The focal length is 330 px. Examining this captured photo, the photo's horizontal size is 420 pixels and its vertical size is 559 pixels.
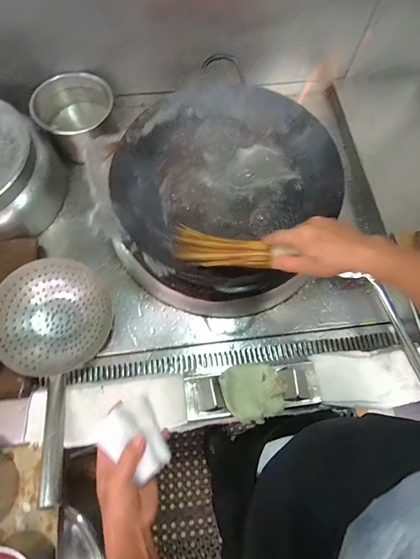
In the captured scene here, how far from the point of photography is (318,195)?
2.127 ft

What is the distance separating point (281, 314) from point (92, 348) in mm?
423

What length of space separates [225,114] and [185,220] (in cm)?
27.2

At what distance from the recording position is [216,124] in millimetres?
746

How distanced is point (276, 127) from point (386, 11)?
454mm

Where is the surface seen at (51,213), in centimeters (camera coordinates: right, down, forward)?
(-40.8, -17.1, 84.1)

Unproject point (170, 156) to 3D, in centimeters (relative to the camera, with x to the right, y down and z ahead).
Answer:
(-8.7, -26.9, 71.1)

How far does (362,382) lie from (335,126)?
27.42 inches

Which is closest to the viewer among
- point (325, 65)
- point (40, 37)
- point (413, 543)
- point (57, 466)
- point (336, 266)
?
point (413, 543)

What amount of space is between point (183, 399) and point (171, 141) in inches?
21.10

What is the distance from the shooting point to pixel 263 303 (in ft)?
2.52

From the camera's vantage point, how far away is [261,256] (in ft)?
1.75

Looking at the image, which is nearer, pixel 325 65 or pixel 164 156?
pixel 164 156

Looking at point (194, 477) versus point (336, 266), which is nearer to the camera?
point (336, 266)

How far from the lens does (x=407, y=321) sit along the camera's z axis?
27.69 inches

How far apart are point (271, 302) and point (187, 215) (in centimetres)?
28.0

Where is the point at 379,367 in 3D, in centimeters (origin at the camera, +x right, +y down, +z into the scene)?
(33.4, 17.3, 64.7)

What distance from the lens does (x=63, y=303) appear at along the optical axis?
0.72 metres

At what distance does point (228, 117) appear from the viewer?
74.0cm

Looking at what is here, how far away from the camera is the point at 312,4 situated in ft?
2.65

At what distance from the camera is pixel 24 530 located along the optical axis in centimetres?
60.8

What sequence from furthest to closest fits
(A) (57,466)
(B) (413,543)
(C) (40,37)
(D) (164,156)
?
(C) (40,37)
(D) (164,156)
(A) (57,466)
(B) (413,543)

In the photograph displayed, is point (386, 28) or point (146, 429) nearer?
point (146, 429)
